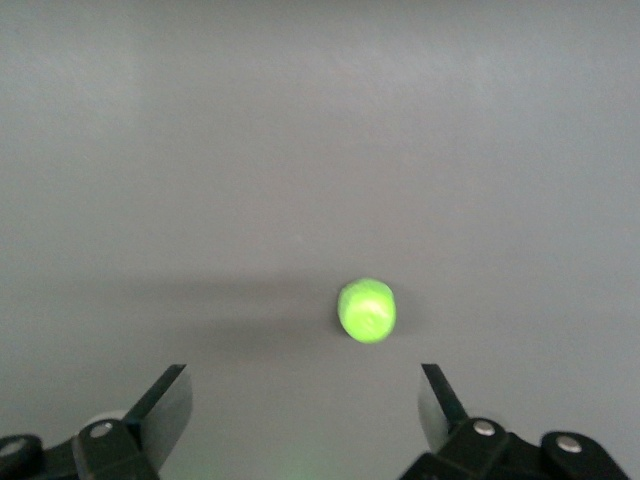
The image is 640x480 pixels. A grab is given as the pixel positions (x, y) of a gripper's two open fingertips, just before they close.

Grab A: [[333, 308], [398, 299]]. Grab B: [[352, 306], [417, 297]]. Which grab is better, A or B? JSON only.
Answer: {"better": "A", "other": "finger_hits_object"}

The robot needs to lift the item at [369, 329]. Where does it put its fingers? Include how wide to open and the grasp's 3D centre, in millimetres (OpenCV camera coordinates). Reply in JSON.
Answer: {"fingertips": [[333, 318], [402, 301]], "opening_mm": 90, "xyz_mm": [57, 88, 494]}

